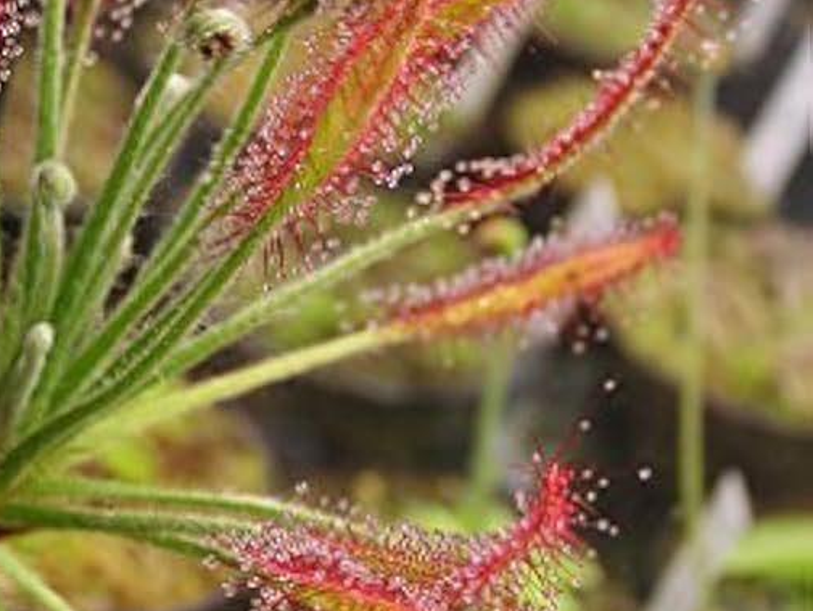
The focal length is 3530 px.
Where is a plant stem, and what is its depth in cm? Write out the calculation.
Pixel: (694, 308)
Endpoints: (691, 540), (707, 70)
Size in the image = sqrt((707 - 691)^2 + (540 - 70)^2) = 470 px
Real size: about 9.5 cm
Depth = focal length * real size / size in the image = 3530 * 9.5 / 470 = 71.4 cm
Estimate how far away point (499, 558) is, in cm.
43.8
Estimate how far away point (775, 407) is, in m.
0.832
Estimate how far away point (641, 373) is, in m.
0.816
